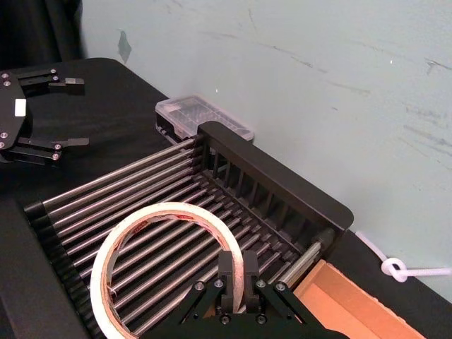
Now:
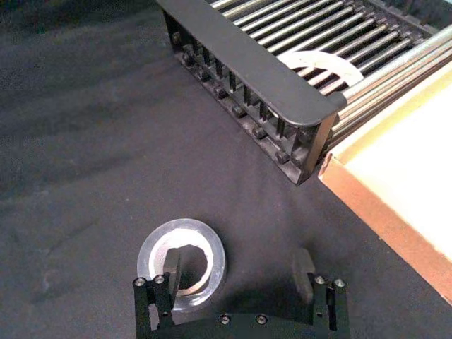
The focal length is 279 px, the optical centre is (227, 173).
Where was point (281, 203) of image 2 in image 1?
out of view
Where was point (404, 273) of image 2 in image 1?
out of view
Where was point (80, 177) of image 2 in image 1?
out of view
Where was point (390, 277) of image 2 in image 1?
out of view
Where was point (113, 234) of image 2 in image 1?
out of view
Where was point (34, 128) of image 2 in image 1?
out of view
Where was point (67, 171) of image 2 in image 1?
out of view
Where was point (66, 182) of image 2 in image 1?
out of view
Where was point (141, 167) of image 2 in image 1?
out of view
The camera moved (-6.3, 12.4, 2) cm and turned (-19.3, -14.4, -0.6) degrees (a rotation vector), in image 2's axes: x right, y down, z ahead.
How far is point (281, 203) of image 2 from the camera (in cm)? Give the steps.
Match in image 1: out of view, so can't triangulate
Depth: about 22.1 cm
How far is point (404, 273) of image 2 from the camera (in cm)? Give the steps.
Match in image 1: out of view, so can't triangulate
Depth: about 18.8 cm
